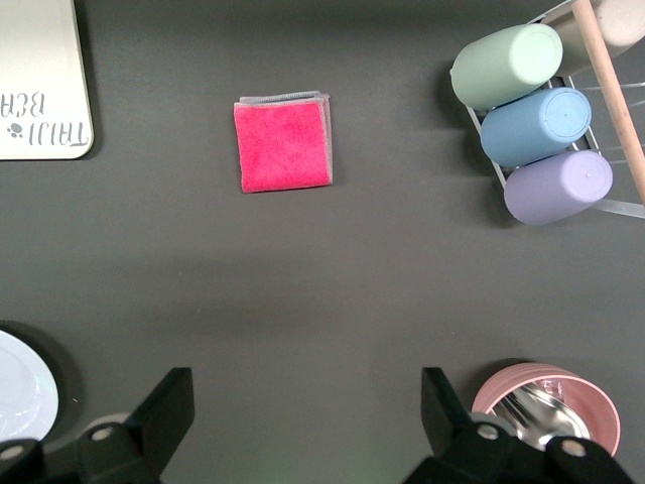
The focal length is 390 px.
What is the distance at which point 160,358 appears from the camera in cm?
59.9

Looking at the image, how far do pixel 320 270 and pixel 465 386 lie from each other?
295 mm

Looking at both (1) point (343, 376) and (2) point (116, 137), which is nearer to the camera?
(2) point (116, 137)

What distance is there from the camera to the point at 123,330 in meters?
0.589

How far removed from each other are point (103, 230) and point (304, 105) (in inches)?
13.25

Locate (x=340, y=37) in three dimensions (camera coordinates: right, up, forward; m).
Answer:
(0.019, 0.263, 0.497)

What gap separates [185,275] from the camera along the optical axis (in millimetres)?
569

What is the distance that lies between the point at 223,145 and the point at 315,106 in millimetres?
136

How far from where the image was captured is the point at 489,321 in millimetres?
584

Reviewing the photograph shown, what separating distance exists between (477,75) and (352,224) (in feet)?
0.791

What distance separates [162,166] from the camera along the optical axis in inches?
21.03

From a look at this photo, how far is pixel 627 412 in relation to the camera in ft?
2.029

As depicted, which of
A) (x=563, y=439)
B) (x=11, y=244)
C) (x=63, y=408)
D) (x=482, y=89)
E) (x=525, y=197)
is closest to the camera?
(x=563, y=439)

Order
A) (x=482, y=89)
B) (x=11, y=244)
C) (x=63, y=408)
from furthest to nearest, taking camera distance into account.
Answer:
(x=63, y=408)
(x=11, y=244)
(x=482, y=89)

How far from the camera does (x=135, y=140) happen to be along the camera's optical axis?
20.71 inches

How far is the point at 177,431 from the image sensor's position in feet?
0.446

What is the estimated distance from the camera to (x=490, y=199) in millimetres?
543

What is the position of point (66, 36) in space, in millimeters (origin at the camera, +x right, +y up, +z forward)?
(-333, 265, 496)

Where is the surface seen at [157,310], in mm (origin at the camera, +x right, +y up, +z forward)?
(-251, -100, 581)

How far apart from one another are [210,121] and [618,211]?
51.7 centimetres

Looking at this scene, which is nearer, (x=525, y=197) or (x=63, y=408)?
(x=525, y=197)

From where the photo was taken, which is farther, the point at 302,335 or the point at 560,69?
the point at 302,335

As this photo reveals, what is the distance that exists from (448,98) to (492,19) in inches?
4.22
